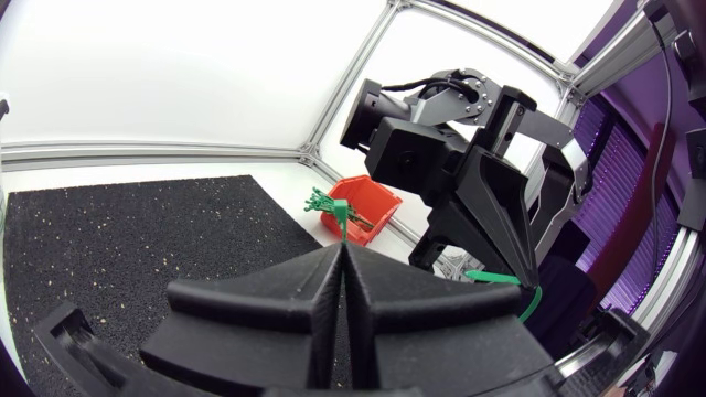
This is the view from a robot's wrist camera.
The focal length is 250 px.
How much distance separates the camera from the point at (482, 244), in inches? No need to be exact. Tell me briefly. 5in, roughly.
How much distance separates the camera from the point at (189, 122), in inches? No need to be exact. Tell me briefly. 20in, roughly.
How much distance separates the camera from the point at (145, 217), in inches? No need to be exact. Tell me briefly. 12in, roughly.
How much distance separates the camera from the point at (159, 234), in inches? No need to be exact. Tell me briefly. 12in, roughly.
